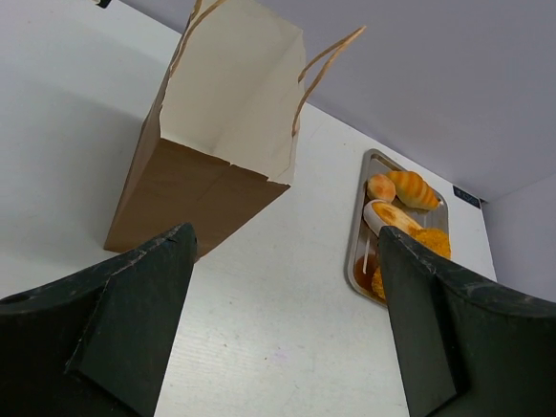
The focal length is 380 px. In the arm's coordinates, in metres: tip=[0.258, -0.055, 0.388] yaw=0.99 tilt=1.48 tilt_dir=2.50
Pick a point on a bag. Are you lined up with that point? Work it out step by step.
Bag: at (213, 161)
Going straight down, the gripper lands at: (106, 360)
Error right in the image ≈ 0.001 m
Error up in the image ≈ 0.108 m
Image right, in the arm's axes = (cos(yaw), sin(yaw)) = (cos(0.99), sin(0.99)) = (0.549, 0.836)
Image up, in the arm's axes = (-sin(yaw), cos(yaw)) = (-0.836, 0.549)
Move = error right * image right + error up * image up = 0.001 * (0.549, 0.836) + 0.108 * (-0.836, 0.549) = (-0.090, 0.060) m
Goal = tip + move = (0.258, -0.055) + (-0.090, 0.060) = (0.168, 0.005) m
Distance to move = sqrt((-0.090)^2 + 0.060^2) = 0.108 m
Lined up (within 0.02 m)? 0.108 >= 0.02, so no
